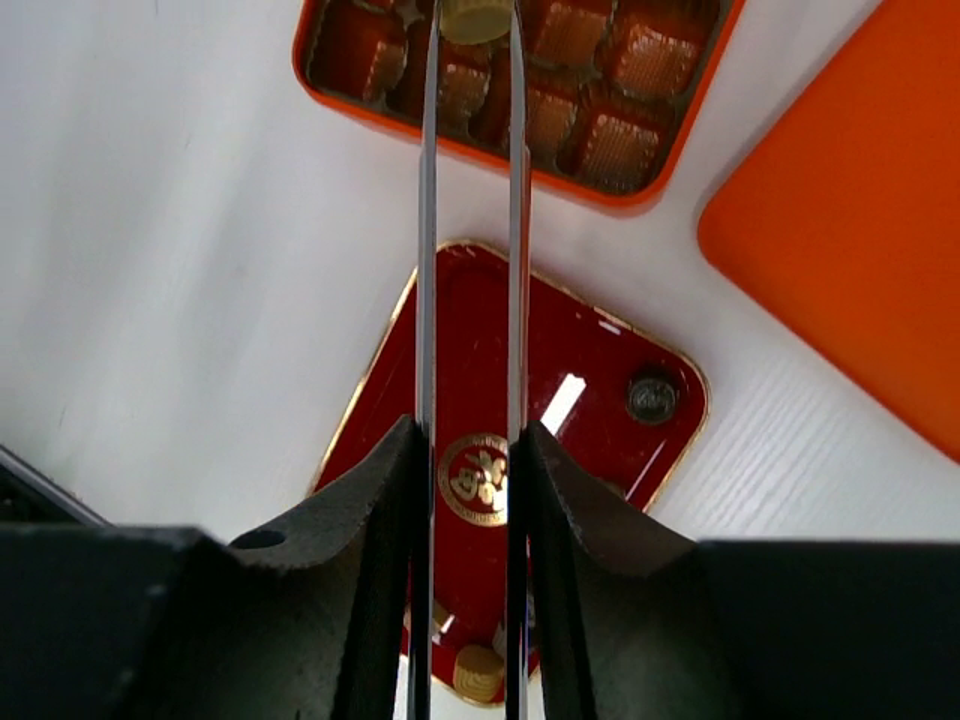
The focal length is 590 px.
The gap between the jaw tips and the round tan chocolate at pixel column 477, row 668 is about 0.243 m.
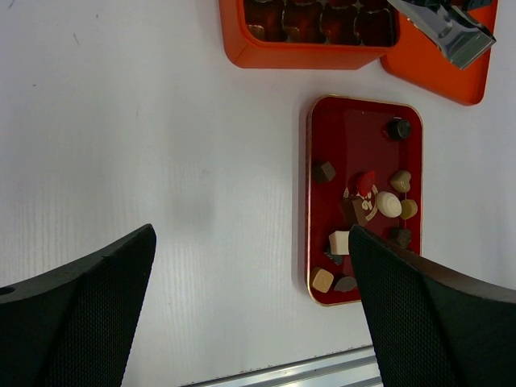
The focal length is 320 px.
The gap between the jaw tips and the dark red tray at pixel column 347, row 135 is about 0.273 m.
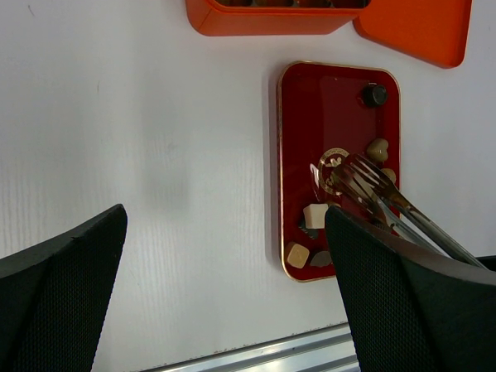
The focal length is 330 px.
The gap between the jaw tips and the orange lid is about 0.434 m.
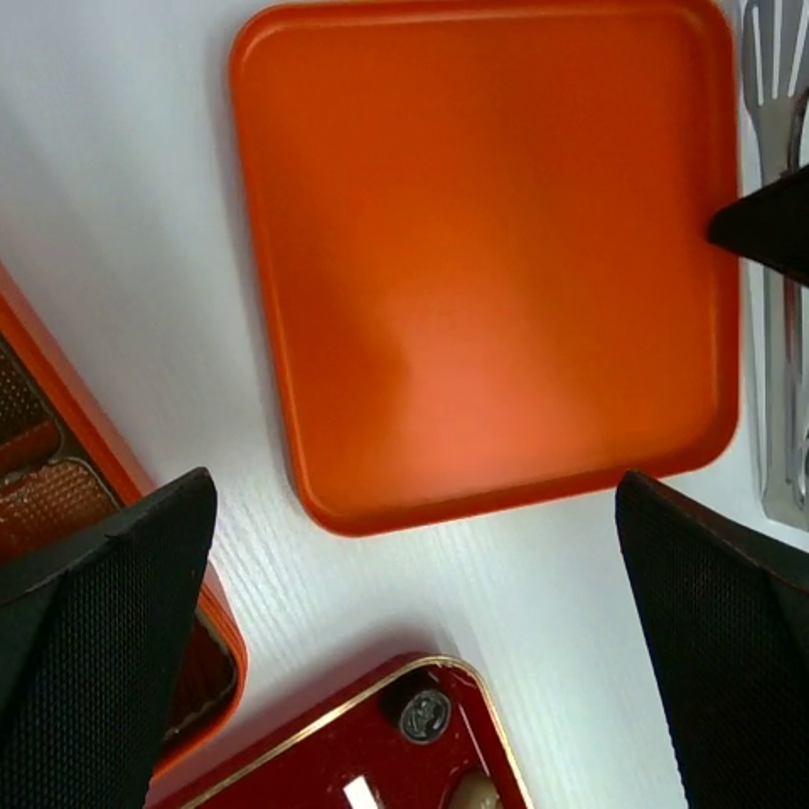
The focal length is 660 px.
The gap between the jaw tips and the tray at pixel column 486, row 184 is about 0.152 m.
